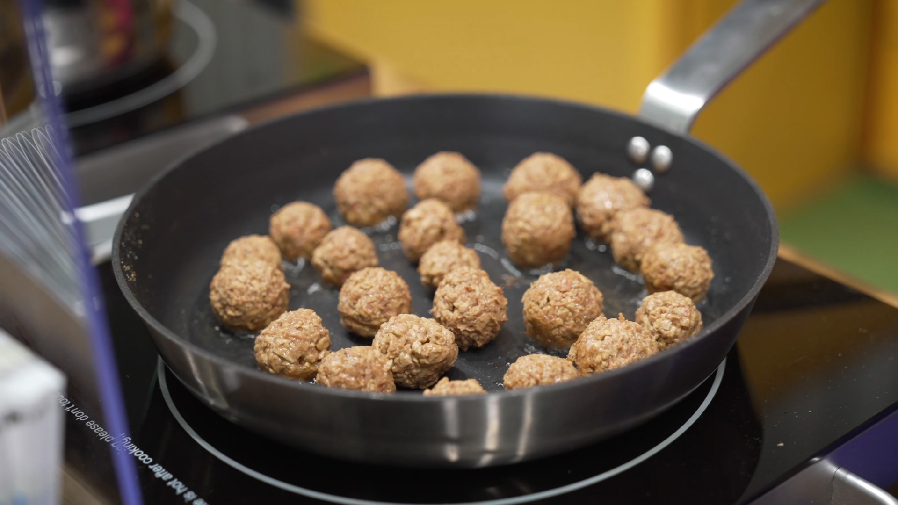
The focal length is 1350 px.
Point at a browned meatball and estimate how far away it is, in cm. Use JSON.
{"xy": [611, 345], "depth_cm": 58.3}
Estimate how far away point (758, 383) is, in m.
0.593
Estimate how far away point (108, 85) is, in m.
0.840
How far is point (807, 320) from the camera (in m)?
0.633
